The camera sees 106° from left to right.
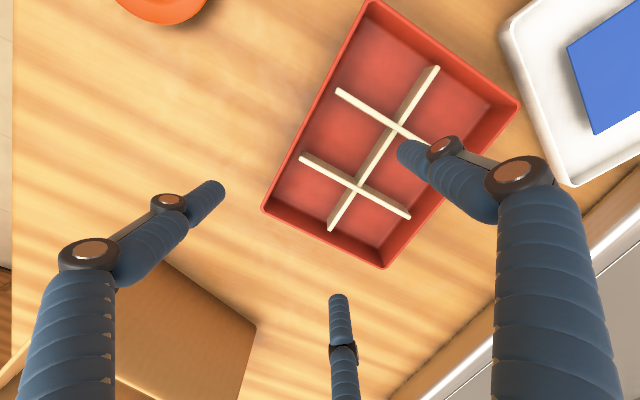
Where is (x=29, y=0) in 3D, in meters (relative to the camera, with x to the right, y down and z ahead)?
(-0.276, -0.190, 0.231)

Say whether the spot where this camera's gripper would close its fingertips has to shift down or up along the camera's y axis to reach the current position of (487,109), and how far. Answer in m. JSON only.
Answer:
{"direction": "up", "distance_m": 0.111}

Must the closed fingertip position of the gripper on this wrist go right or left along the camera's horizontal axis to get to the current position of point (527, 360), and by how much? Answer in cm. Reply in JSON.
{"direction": "right", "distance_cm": 3.3}

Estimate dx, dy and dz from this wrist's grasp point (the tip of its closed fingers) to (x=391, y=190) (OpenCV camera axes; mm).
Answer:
(88, -26, 132)

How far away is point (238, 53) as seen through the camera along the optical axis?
0.810ft

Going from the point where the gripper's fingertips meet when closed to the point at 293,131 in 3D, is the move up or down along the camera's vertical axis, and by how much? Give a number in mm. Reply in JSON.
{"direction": "up", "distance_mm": 93}

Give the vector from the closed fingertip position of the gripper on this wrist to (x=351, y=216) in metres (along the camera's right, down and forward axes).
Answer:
(0.041, 0.006, 0.147)

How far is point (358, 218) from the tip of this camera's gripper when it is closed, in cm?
15.7

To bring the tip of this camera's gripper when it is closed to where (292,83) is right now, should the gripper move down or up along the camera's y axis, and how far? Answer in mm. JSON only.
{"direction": "up", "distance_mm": 138}

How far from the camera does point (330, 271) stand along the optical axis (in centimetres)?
35.5

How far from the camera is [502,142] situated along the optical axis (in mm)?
279

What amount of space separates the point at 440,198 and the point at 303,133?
16.5 centimetres

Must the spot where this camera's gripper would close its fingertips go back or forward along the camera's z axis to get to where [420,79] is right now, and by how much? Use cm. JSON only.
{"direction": "forward", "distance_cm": 7.3}

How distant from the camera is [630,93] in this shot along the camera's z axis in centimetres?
23.6

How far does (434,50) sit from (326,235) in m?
0.212

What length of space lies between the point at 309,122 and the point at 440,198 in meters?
0.164

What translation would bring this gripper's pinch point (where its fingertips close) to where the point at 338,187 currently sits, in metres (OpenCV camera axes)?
(0.023, -0.030, 0.132)

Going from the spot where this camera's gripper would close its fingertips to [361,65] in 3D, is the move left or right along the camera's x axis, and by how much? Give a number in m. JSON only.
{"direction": "right", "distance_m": 0.042}

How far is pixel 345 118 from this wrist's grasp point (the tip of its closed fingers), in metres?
0.147

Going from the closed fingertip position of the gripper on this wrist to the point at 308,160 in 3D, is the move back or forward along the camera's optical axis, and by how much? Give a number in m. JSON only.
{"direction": "forward", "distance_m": 0.087}
